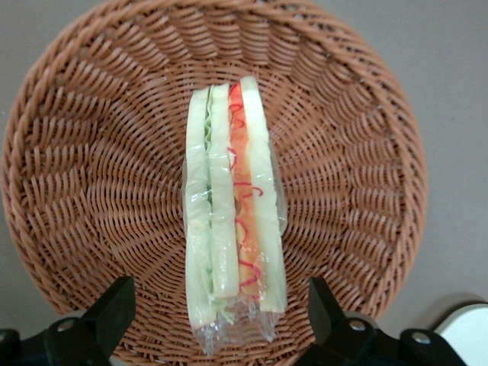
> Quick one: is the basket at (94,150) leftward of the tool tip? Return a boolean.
true
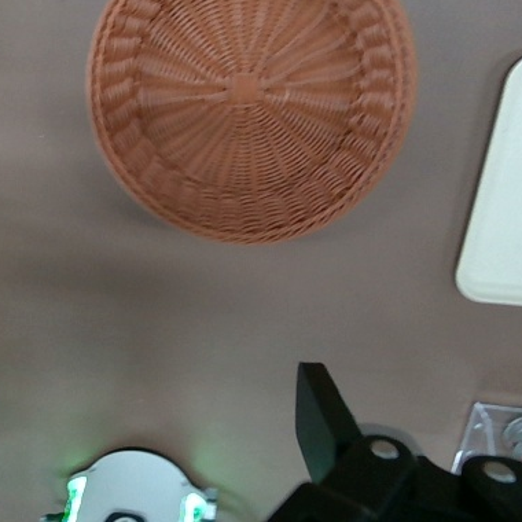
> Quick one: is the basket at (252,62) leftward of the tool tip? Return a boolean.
false
